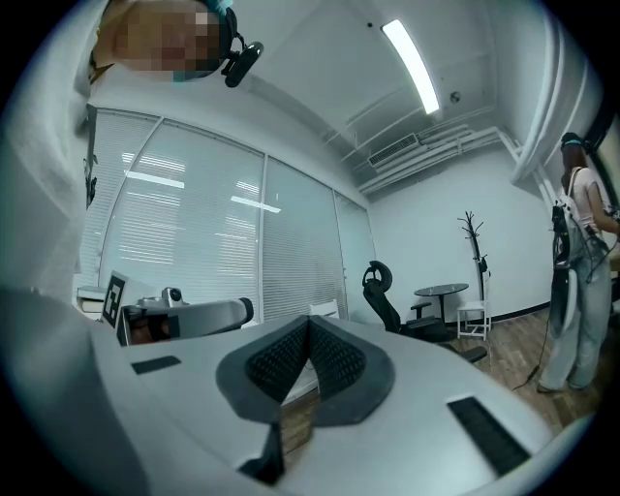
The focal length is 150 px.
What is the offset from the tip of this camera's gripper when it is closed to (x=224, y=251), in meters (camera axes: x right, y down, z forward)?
(-0.592, 0.009, 0.841)

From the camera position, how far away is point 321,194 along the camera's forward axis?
74.88 inches

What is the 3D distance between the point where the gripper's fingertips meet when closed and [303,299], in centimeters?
126.7

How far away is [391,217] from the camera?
2.667m

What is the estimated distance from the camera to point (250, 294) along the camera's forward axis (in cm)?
99.2

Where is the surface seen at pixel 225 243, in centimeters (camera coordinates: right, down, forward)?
(-60.1, 0.8, 96.5)

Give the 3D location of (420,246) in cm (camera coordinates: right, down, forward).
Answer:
(193.9, 6.9, 218.5)

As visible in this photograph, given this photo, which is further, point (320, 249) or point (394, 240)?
point (394, 240)

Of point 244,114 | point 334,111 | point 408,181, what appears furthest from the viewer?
point 408,181

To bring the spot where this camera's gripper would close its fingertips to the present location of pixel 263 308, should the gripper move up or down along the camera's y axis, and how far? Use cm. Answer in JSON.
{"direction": "down", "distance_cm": 44.3}

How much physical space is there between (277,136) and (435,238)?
2.879 m

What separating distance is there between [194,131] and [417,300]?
3.645 metres

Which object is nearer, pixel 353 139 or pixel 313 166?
pixel 313 166

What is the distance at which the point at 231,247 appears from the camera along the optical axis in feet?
3.242

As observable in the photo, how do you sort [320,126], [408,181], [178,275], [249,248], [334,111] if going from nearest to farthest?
[178,275] < [249,248] < [334,111] < [320,126] < [408,181]

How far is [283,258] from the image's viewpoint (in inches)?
49.29

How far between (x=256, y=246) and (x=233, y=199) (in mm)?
431

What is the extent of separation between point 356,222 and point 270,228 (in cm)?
166.3

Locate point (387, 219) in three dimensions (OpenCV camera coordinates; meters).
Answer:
(1.581, -0.466, 2.717)

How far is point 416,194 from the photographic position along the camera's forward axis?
2387mm

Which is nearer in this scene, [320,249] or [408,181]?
[320,249]

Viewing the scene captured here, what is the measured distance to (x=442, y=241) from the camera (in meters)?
1.937

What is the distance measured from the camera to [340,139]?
2311 mm

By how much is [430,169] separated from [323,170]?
2.186 meters

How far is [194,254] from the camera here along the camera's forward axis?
31.73 inches

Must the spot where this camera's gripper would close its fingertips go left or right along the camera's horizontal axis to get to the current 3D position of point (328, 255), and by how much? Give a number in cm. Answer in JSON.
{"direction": "right", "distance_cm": 23.4}

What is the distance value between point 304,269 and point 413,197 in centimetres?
256.5
